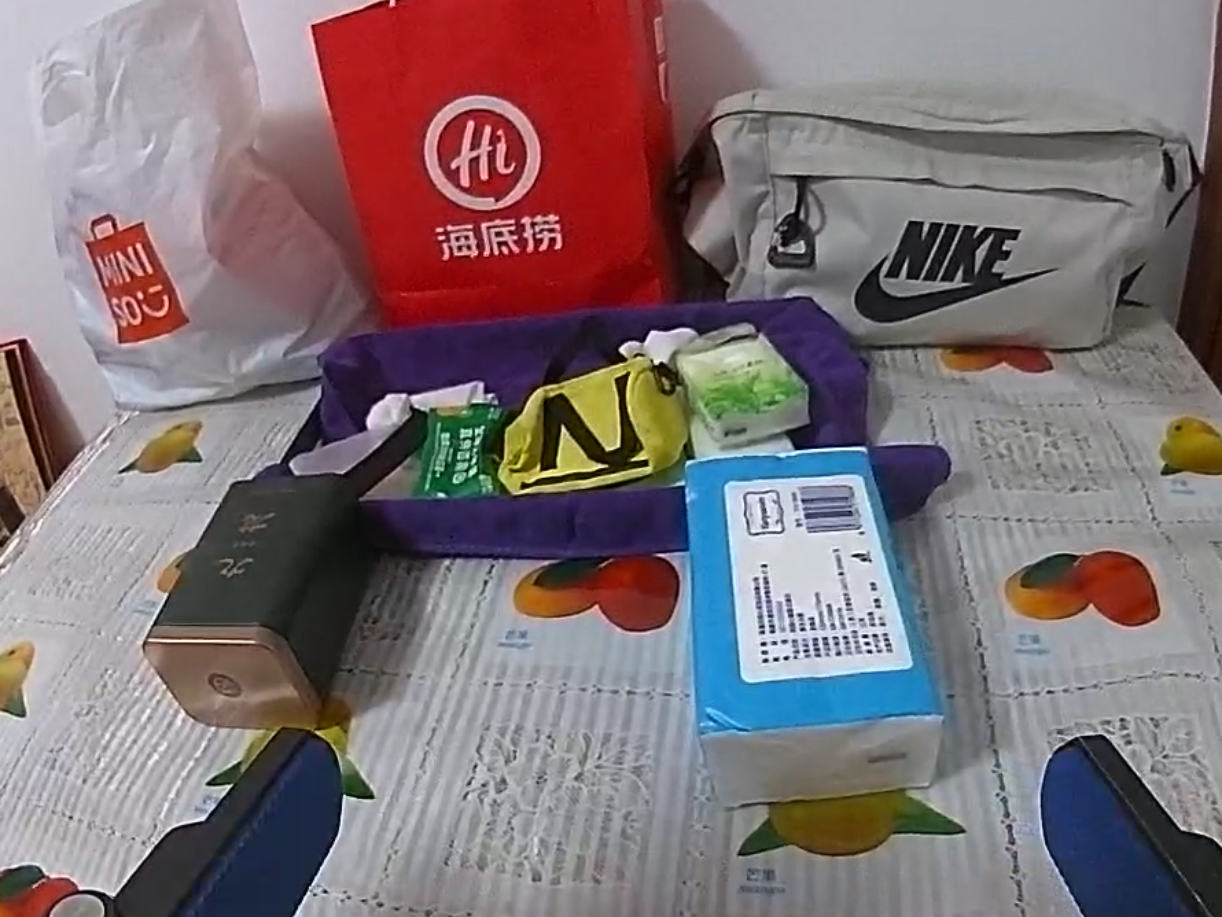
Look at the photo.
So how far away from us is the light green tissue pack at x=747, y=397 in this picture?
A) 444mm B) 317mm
A
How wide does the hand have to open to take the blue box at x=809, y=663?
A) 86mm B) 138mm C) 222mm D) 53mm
A
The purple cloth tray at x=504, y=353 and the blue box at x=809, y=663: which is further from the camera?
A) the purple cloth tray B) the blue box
A
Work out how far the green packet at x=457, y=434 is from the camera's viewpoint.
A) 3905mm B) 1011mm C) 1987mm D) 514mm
D
